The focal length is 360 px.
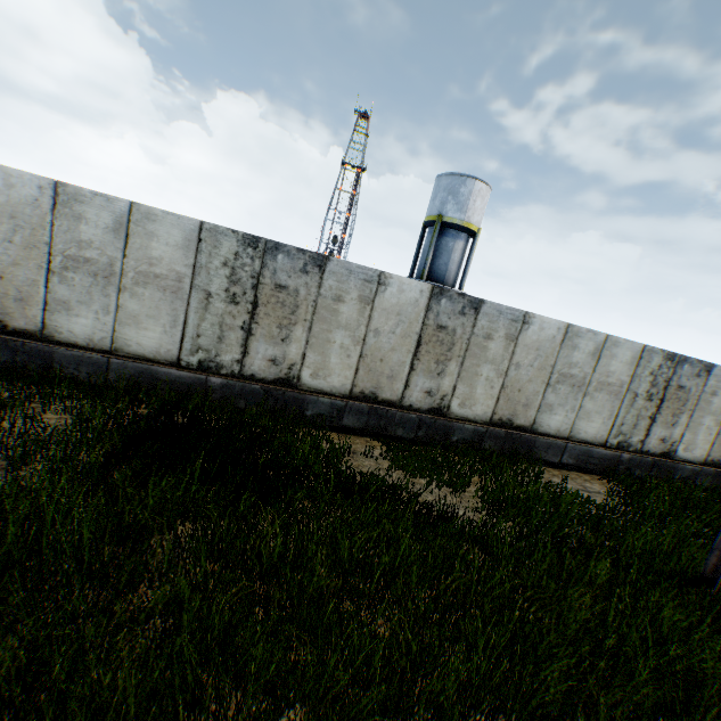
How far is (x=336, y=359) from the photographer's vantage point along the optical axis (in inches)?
318

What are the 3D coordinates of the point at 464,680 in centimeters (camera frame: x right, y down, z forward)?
(92, 284, 325)

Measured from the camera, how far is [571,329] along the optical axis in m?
9.03

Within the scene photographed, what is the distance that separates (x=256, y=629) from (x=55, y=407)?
5.70 meters

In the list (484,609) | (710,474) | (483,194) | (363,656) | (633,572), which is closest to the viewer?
(363,656)

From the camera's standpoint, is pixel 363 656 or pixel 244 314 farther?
pixel 244 314

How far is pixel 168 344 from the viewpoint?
7348 millimetres

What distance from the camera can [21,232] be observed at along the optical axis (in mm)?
6454

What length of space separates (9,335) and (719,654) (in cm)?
1161

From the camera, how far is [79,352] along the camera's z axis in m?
7.04

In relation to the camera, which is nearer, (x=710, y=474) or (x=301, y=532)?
(x=301, y=532)

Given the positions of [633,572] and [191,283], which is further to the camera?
[191,283]

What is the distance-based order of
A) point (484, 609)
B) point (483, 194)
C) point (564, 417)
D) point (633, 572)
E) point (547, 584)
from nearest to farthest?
point (484, 609) < point (547, 584) < point (633, 572) < point (564, 417) < point (483, 194)

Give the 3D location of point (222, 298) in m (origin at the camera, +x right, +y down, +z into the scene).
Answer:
(-2.78, -1.25, 7.34)

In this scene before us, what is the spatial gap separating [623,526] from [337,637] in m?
6.19

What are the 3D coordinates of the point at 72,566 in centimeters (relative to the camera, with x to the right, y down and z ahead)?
(-236, 169, 299)

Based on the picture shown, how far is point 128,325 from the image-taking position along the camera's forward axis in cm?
713

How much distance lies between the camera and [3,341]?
676 cm

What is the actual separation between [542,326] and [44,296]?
1051 cm

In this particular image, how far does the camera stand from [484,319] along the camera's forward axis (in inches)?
336

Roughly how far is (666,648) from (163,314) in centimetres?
895

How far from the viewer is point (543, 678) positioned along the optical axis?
3.21 meters

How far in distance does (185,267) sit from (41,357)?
3200 millimetres
